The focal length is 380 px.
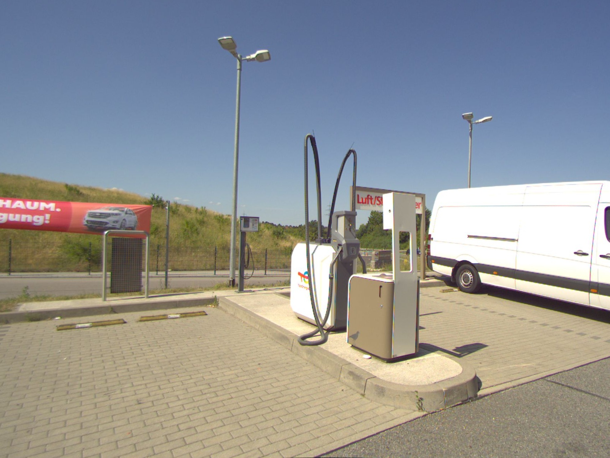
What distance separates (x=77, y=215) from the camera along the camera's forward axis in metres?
7.69

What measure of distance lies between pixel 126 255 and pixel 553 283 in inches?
318

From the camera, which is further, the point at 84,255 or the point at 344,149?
the point at 84,255

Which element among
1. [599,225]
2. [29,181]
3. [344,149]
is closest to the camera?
[344,149]

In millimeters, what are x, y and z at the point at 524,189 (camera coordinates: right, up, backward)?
(4798, 829, -7884)

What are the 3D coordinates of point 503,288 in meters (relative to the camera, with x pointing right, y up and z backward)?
(5.20, -1.51, -9.49)

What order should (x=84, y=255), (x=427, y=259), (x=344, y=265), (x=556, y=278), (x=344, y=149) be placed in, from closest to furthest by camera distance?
(x=344, y=265) → (x=344, y=149) → (x=556, y=278) → (x=427, y=259) → (x=84, y=255)

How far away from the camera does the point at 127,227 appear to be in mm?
8231

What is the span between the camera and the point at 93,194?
3740 centimetres

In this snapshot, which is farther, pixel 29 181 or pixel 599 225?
pixel 29 181

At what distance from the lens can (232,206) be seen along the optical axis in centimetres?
834

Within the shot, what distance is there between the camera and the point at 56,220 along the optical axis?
7484 millimetres

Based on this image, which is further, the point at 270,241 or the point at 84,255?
the point at 270,241

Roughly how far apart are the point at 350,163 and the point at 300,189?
1110mm

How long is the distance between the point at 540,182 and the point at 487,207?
1.34m

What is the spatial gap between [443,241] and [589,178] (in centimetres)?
376

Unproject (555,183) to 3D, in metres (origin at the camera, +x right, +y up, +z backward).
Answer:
(5.10, 0.90, -7.30)

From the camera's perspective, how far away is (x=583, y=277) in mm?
6618

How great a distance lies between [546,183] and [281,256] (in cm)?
2958

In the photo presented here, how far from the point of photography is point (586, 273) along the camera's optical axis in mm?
6582

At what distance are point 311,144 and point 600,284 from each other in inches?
226

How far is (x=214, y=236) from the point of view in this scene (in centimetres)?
3423

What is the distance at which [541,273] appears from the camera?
7331 mm
